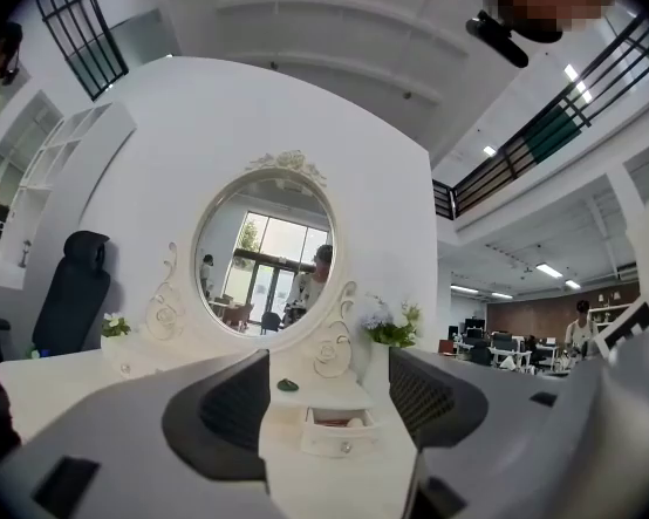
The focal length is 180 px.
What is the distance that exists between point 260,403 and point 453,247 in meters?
3.401

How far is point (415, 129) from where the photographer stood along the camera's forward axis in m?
3.173

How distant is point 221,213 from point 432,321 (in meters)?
0.900

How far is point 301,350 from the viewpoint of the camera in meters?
0.478

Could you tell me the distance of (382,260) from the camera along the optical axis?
63.2 cm

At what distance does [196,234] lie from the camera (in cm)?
50.1

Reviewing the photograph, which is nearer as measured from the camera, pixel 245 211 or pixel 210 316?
pixel 210 316

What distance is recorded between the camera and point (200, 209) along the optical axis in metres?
0.514

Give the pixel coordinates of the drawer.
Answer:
(342, 427)

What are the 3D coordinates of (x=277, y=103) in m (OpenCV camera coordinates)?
(-0.255, -0.823, 0.749)

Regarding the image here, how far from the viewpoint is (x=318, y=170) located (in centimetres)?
61.8

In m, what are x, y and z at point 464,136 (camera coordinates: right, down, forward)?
(3.028, -2.739, 2.788)

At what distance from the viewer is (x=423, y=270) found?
66.1 centimetres

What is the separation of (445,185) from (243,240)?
3871 mm

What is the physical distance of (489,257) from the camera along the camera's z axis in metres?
2.861

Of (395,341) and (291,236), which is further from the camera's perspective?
(291,236)

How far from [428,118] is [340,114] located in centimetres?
367.0

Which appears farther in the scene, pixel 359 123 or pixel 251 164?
pixel 359 123
